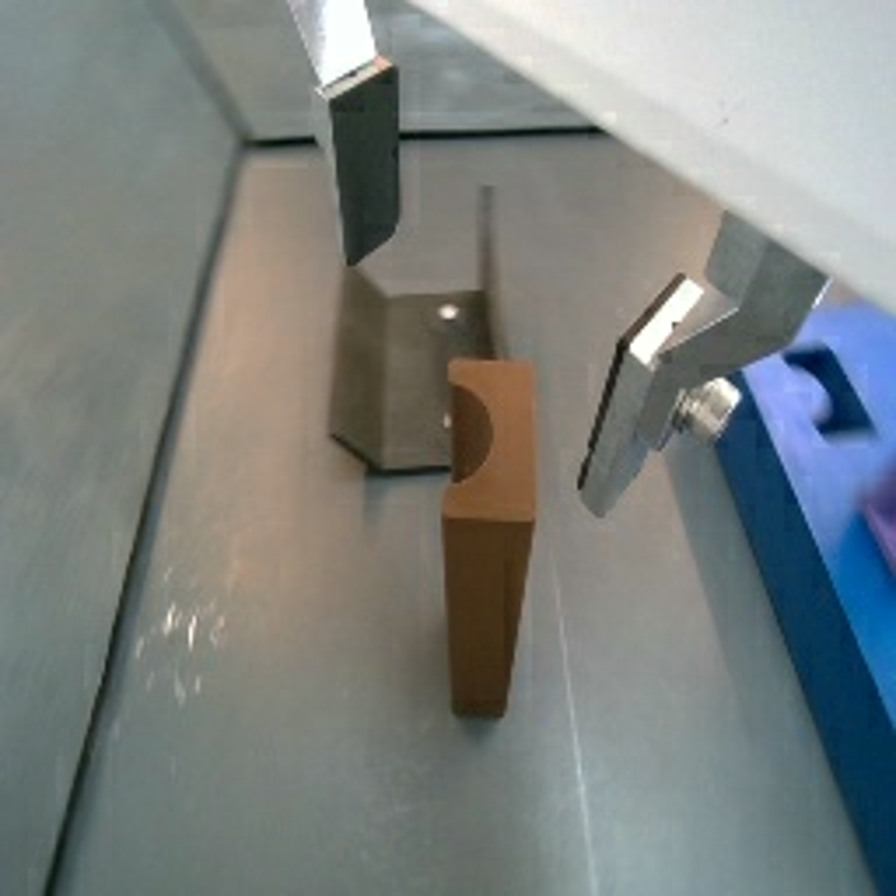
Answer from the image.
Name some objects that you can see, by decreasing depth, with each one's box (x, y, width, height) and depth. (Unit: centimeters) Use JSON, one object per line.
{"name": "metal bracket", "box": [329, 189, 175, 283], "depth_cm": 38.9}
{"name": "blue plastic board", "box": [718, 301, 178, 595], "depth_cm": 29.3}
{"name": "purple block", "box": [861, 466, 35, 108], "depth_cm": 26.1}
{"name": "brown block", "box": [441, 360, 95, 358], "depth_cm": 16.1}

